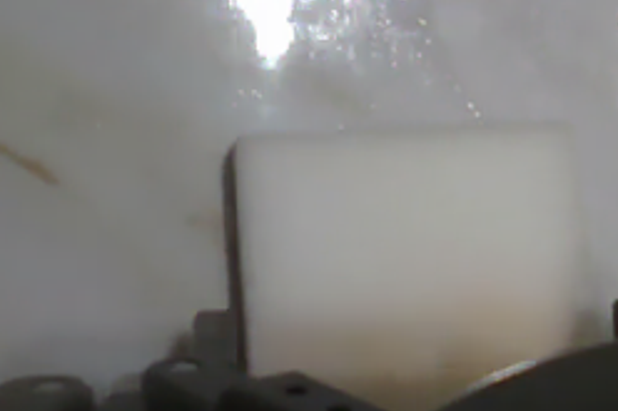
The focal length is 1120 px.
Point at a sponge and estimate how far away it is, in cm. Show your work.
Pixel: (407, 247)
Edge pixels: (241, 277), (580, 265)
Span in pixels = √((580 - 241)² + (277 - 265)²) = 339 px
Real span ≈ 6.7 cm
Depth = focal length × real span / span in pixels = 1120 × 6.7 / 339 = 22.1 cm
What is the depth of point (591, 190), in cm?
25.0
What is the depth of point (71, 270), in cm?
24.5
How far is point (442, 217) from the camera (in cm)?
22.2
